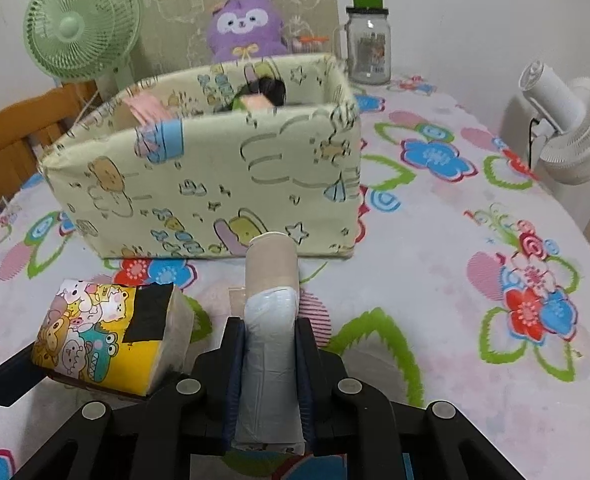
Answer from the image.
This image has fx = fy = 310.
Question: What's the range from the camera to the spot at pixel column 93, row 175? (in centimetres)
Answer: 14.4 cm

Question: Is the gap between the camera and the spot at pixel column 120, row 250 smaller than 10 cm? Return a boolean.
Answer: False

Question: What's the length of the vector from the spot at pixel column 435, row 350 to the spot at pixel column 207, row 311? (in centimetres)
Answer: 13.1 cm

